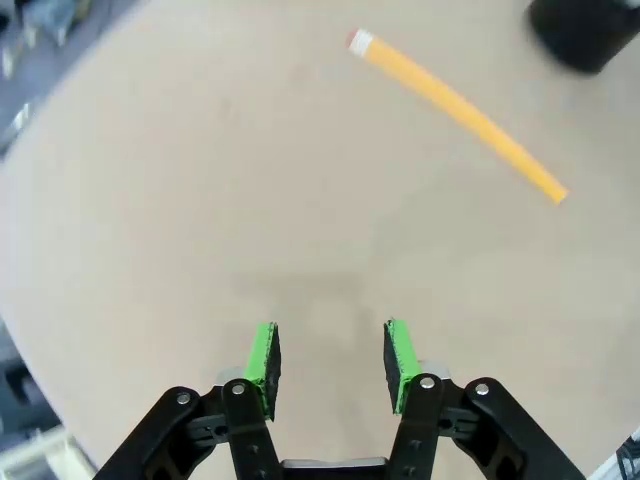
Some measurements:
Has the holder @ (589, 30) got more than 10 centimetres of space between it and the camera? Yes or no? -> Yes.
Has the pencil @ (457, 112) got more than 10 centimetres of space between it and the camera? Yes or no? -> Yes.
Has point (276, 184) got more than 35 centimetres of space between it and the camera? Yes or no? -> No.
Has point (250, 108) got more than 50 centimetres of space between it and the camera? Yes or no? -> No.
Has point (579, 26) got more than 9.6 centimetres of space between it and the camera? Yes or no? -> Yes.
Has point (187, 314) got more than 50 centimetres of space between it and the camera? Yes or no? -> No.
